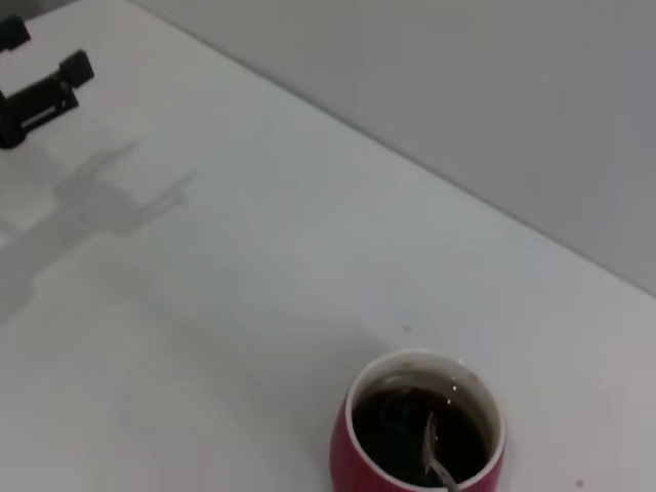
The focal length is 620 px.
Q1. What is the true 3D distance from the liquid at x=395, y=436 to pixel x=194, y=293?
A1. ~187 mm

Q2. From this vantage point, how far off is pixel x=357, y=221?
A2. It's about 509 mm away.

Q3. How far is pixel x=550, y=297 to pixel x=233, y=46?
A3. They're about 397 mm apart.

